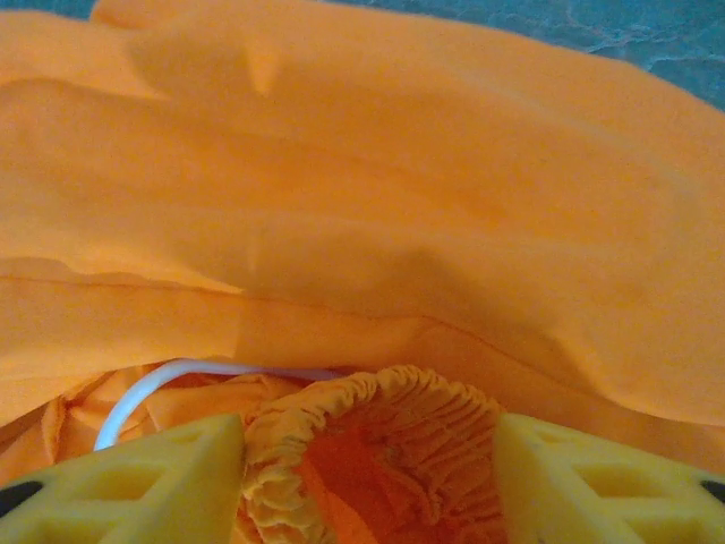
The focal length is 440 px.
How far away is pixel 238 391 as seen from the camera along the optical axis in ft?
0.39

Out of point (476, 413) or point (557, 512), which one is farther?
point (476, 413)

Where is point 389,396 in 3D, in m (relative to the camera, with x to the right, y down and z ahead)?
(0.005, 0.032, 0.109)

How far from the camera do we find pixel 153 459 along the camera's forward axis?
0.07m

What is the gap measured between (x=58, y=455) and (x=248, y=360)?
0.08m

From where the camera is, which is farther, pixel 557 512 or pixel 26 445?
pixel 26 445

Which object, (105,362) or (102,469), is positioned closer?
(102,469)

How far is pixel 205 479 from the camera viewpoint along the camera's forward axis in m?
0.07

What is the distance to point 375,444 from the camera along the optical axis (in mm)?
122

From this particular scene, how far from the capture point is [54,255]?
0.11 meters

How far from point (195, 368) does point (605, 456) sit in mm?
97

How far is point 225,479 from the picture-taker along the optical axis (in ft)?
0.27

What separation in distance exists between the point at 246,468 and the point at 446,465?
55mm

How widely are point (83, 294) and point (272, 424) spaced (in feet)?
0.21

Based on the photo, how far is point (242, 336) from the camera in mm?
115

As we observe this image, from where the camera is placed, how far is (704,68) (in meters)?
0.18

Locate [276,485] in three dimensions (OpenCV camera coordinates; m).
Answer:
(-0.018, 0.044, 0.089)

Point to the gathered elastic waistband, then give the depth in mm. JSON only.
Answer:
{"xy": [385, 442], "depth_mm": 122}
